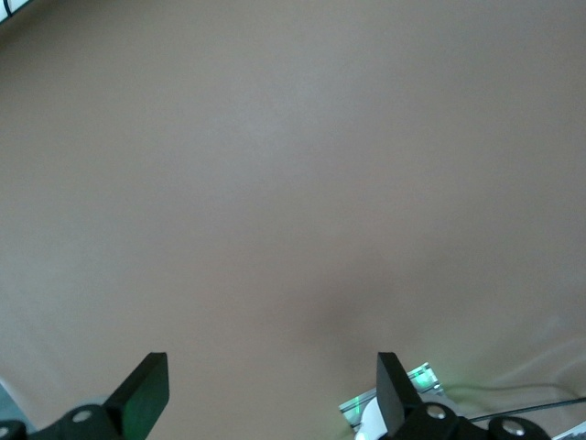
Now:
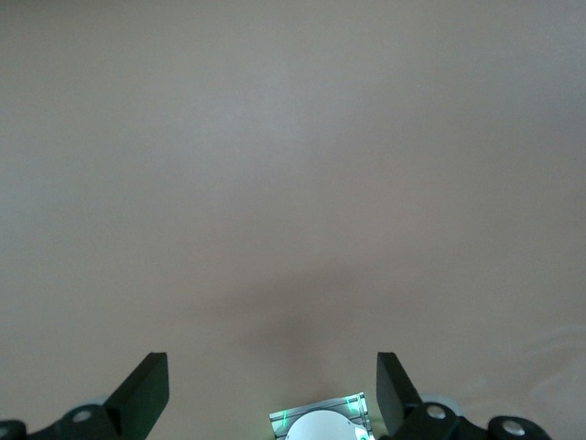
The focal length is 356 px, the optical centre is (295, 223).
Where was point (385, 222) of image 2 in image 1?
[395, 184]
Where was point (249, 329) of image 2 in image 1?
[292, 329]
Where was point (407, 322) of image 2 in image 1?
[452, 279]
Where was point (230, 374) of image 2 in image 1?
[288, 376]
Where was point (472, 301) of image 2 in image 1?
[517, 238]
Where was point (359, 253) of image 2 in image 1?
[378, 224]
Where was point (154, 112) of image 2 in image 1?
[139, 151]
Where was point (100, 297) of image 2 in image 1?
[149, 335]
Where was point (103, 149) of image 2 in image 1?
[108, 201]
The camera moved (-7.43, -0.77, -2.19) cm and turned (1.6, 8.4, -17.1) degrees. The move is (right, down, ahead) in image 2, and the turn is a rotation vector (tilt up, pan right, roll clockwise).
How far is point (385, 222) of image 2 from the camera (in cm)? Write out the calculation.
In image 1: (395, 184)
Lens distortion: small
Corrected for the turn = (395, 184) rotated by (-1.6, -8.4, 17.1) degrees = (346, 217)
Disparity in x = 346 − 385 = -39 px
Pixels from centre = 346 − 295 = 51 px
Depth = (focal length × move right − pixels from centre × move ahead) / disparity = (356 × (-7.43) − 51 × (-2.19)) / (-39) = (-2645.08 − (-111.69)) / (-39) = -2533.39 / (-39) = 65.0 cm
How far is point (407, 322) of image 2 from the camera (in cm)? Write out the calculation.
In image 1: (452, 279)
Lens distortion: small
Corrected for the turn = (452, 279) rotated by (-1.6, -8.4, 17.1) degrees = (371, 321)
Disparity in x = 371 − 407 = -36 px
Pixels from centre = 371 − 295 = 76 px
Depth = (focal length × move right − pixels from centre × move ahead) / disparity = (356 × (-7.43) − 76 × (-2.19)) / (-36) = (-2645.08 − (-166.44)) / (-36) = -2478.64 / (-36) = 68.9 cm
